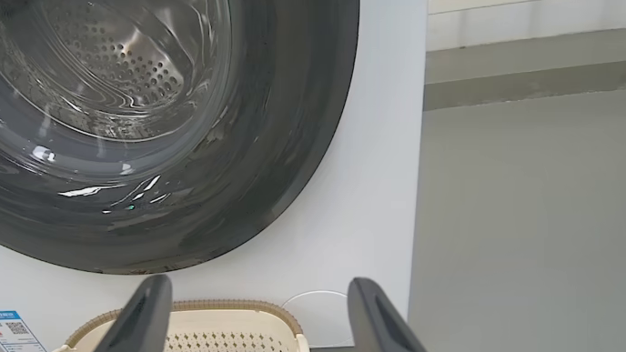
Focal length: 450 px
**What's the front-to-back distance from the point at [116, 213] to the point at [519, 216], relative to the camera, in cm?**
About 39 centimetres

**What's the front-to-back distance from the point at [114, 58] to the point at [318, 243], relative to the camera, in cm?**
About 7 centimetres

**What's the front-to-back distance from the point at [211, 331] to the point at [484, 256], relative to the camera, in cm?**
About 21 centimetres

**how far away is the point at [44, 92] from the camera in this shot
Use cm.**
About 42 centimetres

